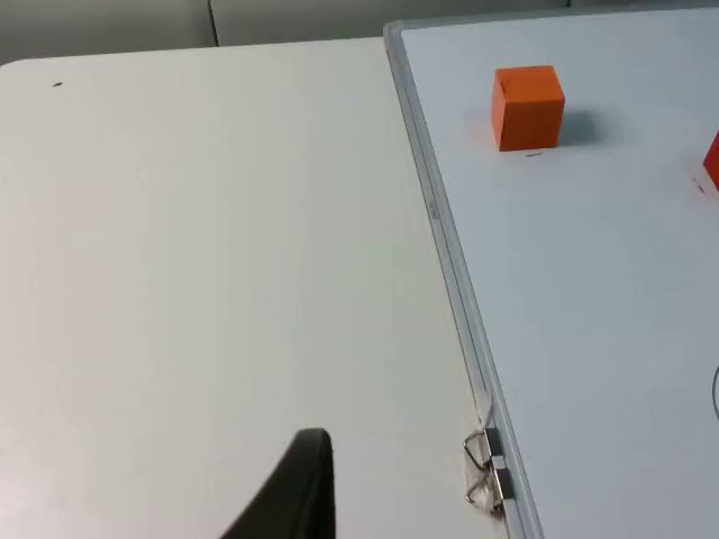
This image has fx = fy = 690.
> How far should the jaws open to grab the orange cube located at (x=528, y=100) in millimeters? Number only.
59
> depth of the orange cube located at (x=528, y=100)
In millimeters, please. Number only.
561
> Along the viewing direction, how far away is the whiteboard located at (x=590, y=235) in millimeters? Number only.
537
